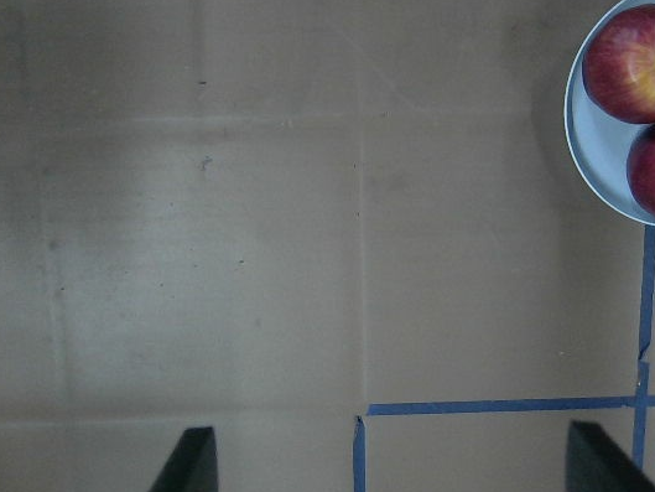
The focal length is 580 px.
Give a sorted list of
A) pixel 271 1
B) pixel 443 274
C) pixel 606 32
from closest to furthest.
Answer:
pixel 606 32, pixel 271 1, pixel 443 274

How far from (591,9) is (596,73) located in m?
0.072

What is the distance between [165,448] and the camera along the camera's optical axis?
0.488 m

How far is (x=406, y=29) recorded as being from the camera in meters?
0.429

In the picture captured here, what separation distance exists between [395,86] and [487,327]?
20.7 cm

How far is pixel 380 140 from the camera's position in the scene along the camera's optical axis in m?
0.444

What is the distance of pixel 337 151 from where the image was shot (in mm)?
446

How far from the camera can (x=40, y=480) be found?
1.617 ft

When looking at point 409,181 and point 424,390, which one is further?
point 424,390

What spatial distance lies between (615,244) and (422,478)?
252 mm

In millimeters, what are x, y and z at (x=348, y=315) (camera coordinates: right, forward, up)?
(17, 468, -56)

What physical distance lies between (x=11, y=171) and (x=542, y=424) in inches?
18.70

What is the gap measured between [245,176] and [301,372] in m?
0.166

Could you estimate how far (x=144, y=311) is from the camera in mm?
468

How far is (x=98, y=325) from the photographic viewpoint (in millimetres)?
471

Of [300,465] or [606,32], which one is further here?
[300,465]

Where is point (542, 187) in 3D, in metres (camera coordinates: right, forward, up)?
(0.170, 0.448, 0.046)

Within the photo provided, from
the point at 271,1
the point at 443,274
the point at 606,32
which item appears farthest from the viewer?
the point at 443,274

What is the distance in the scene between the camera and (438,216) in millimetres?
453

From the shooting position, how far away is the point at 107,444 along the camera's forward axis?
487 mm

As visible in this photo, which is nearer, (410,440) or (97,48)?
(97,48)

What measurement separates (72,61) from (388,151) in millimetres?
249

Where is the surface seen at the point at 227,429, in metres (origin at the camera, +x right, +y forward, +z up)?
(-0.083, 0.485, -0.153)
